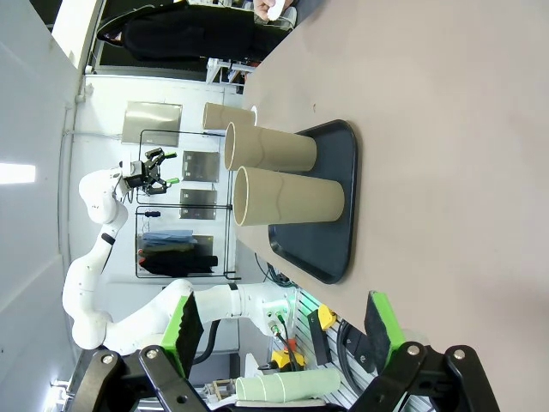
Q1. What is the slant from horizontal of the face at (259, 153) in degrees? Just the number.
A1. 77

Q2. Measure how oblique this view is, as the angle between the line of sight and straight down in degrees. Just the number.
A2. 69

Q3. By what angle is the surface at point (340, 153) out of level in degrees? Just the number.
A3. 1

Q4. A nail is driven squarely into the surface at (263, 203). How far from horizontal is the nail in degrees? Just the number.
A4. 7

